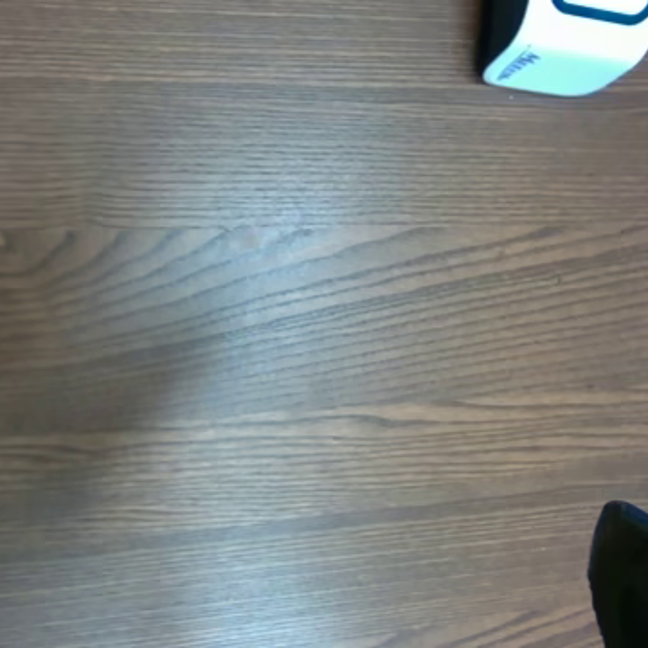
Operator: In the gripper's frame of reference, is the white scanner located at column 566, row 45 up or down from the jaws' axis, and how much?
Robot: up by 2.7 in
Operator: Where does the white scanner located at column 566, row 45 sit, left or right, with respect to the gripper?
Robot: right
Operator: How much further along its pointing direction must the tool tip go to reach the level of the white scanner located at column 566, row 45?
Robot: ~12.4 in
